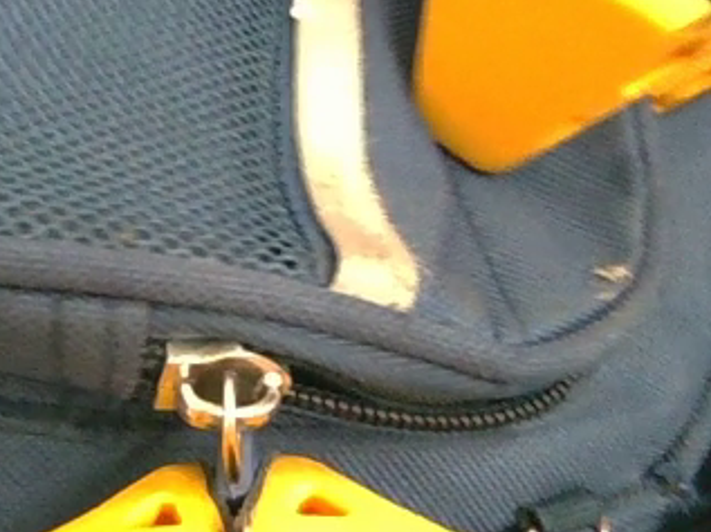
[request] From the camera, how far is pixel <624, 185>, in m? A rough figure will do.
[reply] Roughly 0.13 metres
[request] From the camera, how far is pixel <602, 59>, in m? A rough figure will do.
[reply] Roughly 0.10 metres
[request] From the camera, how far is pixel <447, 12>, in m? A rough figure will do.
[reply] Roughly 0.10 metres
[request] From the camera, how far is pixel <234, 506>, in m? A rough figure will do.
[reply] Roughly 0.08 metres
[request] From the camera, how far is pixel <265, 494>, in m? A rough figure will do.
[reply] Roughly 0.08 metres
